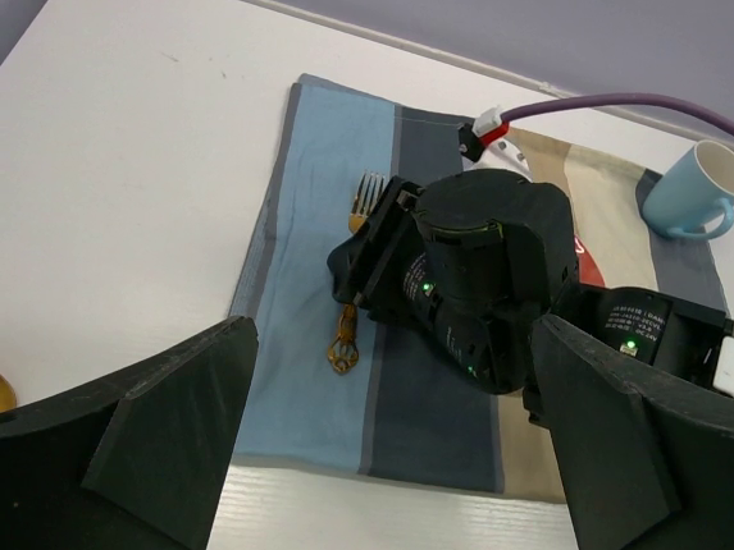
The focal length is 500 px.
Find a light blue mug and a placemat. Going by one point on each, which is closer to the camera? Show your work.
Light blue mug: at (710, 180), depth: about 53.3 cm
Placemat: at (402, 420), depth: about 39.0 cm
Compare the depths: 39.0 < 53.3
Closer to the camera: placemat
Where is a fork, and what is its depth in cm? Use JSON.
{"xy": [342, 352], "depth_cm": 40.2}
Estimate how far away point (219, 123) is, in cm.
48.6
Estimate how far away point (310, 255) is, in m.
0.437
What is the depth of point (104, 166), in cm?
42.3
